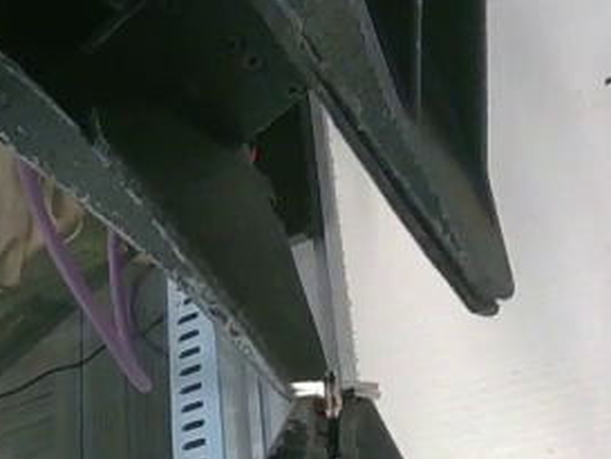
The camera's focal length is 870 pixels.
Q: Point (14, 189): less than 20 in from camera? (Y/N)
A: N
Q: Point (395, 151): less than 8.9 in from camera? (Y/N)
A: Y
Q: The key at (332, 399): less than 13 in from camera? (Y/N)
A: Y
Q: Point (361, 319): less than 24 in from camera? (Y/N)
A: Y
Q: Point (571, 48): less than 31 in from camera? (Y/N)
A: Y
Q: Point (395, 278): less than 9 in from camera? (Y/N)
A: N
